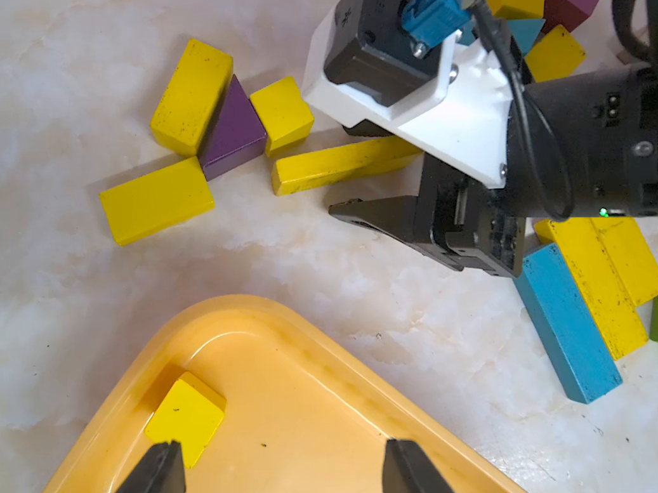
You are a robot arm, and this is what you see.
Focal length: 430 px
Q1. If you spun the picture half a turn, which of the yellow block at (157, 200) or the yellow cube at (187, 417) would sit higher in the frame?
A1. The yellow cube

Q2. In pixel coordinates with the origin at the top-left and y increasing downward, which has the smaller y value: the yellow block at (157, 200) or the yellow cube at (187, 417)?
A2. The yellow block

